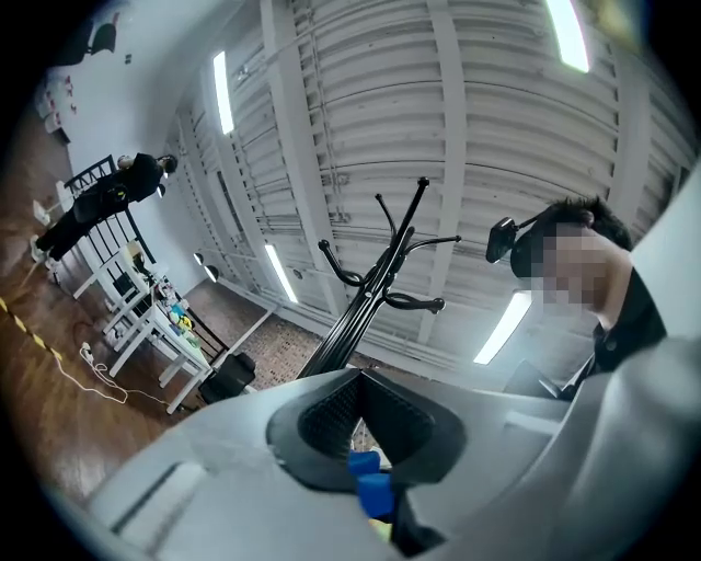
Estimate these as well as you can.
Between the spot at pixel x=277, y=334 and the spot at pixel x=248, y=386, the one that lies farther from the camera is the spot at pixel x=277, y=334.
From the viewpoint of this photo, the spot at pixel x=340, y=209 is seven feet away.
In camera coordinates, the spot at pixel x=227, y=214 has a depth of ten feet.
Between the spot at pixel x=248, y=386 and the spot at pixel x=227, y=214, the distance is twelve feet.
